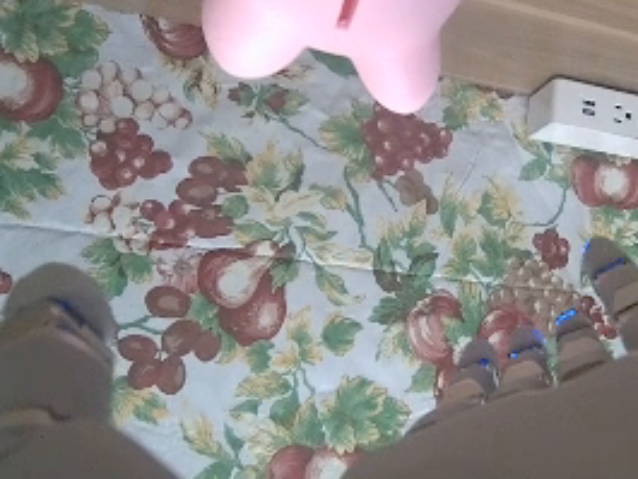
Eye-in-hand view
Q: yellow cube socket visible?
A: no
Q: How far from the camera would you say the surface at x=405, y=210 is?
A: about 0.551 m
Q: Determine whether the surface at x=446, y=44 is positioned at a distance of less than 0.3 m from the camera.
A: no
